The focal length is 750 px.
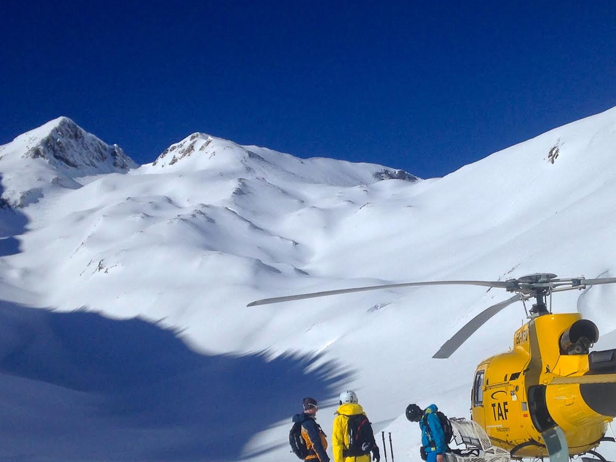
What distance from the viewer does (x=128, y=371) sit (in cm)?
5465

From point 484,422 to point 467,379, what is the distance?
1768 cm

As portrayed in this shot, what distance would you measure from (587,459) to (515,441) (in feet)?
3.99

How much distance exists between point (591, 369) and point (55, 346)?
57965mm

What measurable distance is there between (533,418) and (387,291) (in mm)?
45397

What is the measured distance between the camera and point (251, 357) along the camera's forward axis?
50.1 metres

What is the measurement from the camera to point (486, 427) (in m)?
9.05

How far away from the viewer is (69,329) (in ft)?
218

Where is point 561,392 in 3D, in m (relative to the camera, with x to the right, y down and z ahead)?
(2.77, 1.76, 7.89)

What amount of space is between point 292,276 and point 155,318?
507 inches

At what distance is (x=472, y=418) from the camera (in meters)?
9.70

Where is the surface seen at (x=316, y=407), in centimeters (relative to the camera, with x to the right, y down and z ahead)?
(10, 200, 848)

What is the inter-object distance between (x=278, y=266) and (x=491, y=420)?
221 feet

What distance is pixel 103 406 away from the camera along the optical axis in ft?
135

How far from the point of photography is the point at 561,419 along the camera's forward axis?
26.0 feet

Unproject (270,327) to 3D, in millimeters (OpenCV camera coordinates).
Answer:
(-2625, 6971, 54655)

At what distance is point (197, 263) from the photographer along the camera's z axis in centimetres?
7545

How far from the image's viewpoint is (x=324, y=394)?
3566 centimetres
